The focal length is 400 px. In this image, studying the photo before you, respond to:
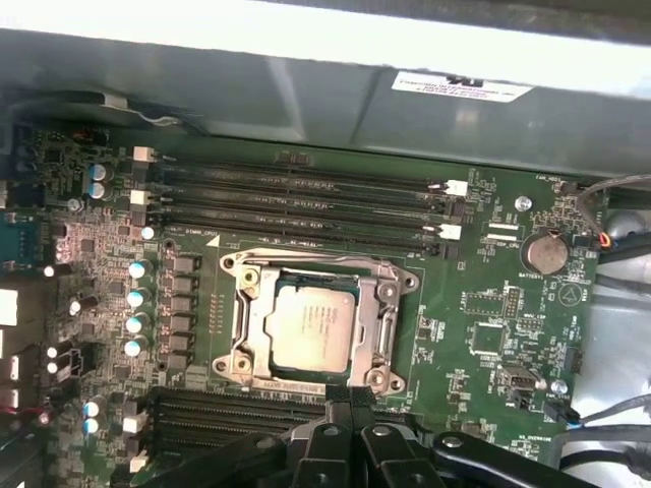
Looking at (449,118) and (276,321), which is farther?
(276,321)

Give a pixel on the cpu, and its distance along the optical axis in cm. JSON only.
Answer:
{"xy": [307, 327], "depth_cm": 20.8}

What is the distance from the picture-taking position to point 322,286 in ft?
0.68

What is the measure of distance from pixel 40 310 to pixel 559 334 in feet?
0.90

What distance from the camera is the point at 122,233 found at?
211mm

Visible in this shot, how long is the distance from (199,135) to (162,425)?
6.19 inches

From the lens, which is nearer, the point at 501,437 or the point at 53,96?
the point at 53,96

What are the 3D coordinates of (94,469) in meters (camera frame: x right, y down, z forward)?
(-0.132, 0.126, 0.227)

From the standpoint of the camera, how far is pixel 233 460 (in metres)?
0.10

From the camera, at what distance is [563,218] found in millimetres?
209

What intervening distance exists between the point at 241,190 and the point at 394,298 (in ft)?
0.32

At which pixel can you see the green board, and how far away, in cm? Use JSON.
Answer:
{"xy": [478, 347], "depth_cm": 21.7}

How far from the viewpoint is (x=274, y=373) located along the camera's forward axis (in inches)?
8.52

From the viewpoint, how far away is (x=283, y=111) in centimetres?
14.9

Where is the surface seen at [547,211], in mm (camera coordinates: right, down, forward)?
(116, -19, 209)

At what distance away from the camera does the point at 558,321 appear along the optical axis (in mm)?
215

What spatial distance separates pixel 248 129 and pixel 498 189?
0.429 ft

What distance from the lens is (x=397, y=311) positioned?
0.21 metres

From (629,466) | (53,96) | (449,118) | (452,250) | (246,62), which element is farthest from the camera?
(629,466)
